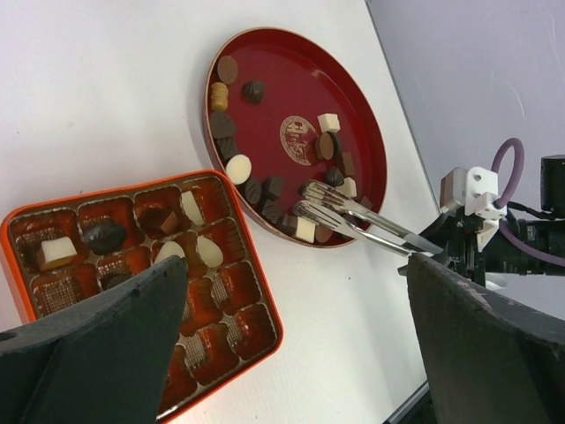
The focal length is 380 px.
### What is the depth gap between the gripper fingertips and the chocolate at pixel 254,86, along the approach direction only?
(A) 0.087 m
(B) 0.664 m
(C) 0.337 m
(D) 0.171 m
C

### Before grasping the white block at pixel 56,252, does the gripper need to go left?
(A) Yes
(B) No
A

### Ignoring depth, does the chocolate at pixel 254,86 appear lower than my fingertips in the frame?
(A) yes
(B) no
B

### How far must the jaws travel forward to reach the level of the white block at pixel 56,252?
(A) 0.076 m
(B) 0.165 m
A

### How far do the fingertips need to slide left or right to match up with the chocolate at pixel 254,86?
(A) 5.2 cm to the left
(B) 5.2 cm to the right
A

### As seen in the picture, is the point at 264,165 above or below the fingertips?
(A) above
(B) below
A

